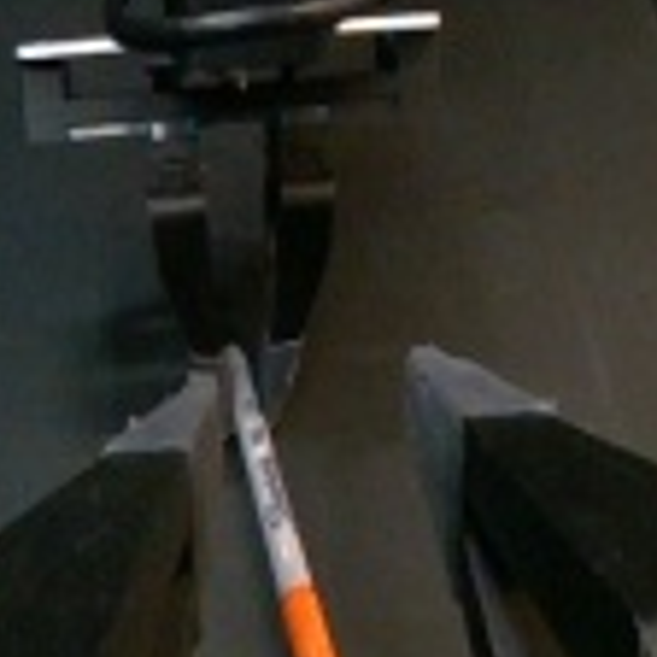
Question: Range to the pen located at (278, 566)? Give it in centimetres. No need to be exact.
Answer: The camera is 34 centimetres from the pen located at (278, 566).

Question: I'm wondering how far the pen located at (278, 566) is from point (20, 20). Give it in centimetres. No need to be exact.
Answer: It comes to 28 centimetres.

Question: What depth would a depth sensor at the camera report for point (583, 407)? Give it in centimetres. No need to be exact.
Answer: I'd say 41 centimetres.

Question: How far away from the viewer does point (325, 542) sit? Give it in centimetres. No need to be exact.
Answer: The camera is 36 centimetres from point (325, 542).

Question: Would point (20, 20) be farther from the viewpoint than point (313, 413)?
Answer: yes

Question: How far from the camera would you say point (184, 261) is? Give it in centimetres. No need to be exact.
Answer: Close to 34 centimetres.

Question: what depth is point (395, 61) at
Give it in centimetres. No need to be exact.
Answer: Around 33 centimetres.

